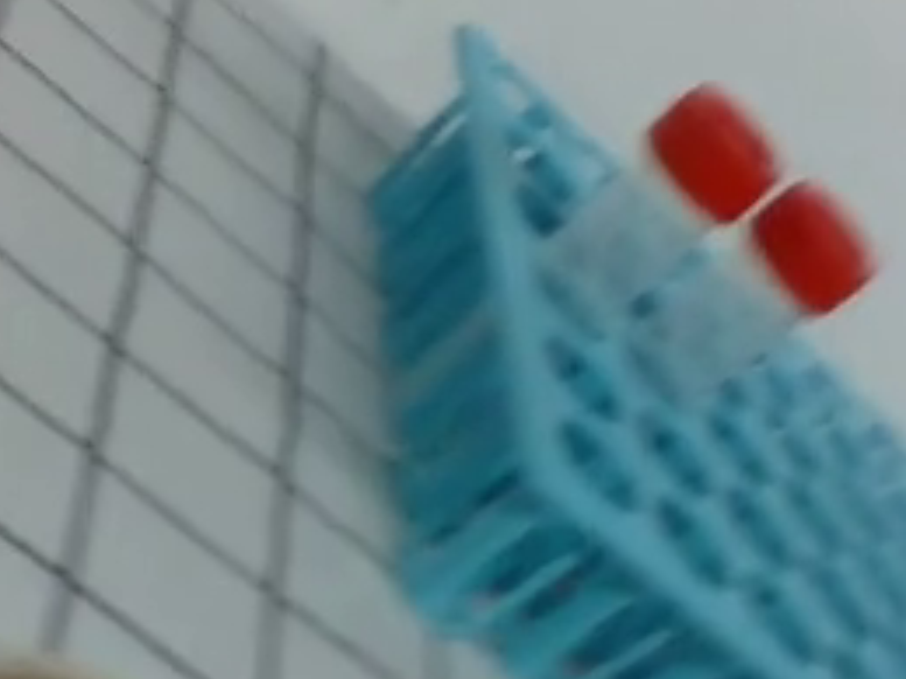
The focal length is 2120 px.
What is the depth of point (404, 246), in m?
0.569
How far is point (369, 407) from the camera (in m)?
0.512
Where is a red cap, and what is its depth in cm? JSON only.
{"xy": [711, 152], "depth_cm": 47.1}
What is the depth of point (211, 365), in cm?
46.0
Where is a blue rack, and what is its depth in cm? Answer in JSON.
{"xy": [743, 582], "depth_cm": 48.1}
